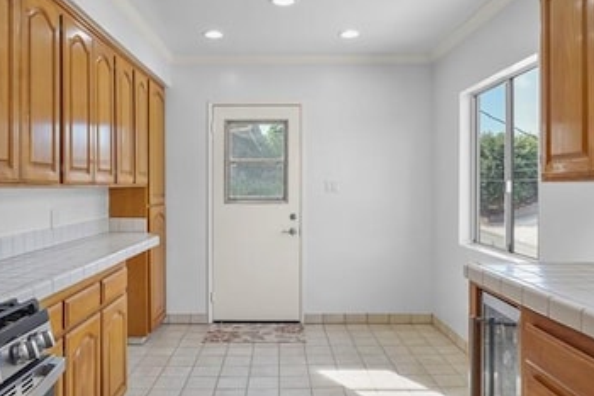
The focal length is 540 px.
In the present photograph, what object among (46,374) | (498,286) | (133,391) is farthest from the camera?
(133,391)

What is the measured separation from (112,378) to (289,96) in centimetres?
295

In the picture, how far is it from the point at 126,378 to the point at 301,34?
9.01 feet

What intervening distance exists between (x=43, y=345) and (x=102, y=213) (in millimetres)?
2671

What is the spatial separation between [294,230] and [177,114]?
151 cm

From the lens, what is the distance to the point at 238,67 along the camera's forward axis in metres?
4.87

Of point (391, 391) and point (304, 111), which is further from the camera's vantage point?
point (304, 111)

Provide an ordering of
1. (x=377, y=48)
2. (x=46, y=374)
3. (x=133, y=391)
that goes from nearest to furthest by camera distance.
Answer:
(x=46, y=374)
(x=133, y=391)
(x=377, y=48)

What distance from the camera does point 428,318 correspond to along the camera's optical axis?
4.94 m

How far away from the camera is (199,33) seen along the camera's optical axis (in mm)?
4088

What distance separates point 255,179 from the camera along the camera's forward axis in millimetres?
4916

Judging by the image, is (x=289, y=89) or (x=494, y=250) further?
(x=289, y=89)

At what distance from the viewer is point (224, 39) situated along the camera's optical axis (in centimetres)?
429

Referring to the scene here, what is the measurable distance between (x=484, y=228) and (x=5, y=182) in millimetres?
3325

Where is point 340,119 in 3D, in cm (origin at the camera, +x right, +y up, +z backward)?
(39, 71, -490)

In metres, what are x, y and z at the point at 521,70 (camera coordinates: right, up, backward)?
(1.39, 0.79, -3.38)

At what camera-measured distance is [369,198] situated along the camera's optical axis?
493cm

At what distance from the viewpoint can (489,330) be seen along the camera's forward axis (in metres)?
2.17

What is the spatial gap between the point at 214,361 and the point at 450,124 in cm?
265

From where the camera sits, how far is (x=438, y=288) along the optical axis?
4796 mm

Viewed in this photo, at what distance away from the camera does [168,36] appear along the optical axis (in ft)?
13.7

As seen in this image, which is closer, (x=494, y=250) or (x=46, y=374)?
(x=46, y=374)

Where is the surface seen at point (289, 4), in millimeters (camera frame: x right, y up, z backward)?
(-53, 1247, -3438)
